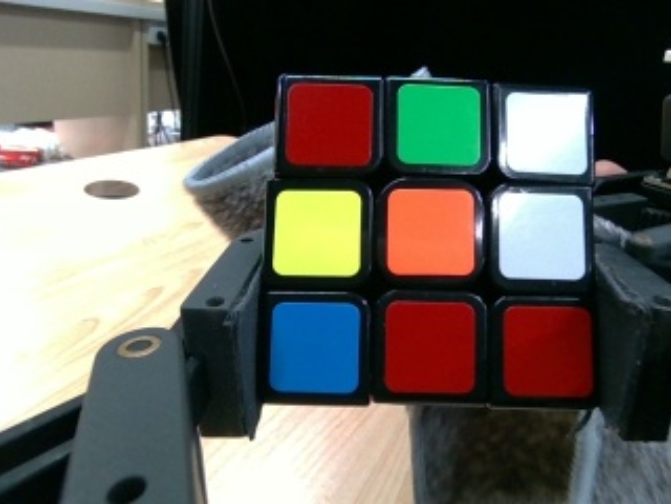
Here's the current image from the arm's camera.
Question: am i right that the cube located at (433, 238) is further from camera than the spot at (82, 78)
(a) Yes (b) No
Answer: b

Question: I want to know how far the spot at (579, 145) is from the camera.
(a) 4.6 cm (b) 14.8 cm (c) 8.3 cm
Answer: c

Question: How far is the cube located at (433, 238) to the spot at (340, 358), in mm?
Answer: 28 mm

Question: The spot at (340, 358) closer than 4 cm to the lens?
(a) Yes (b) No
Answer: b

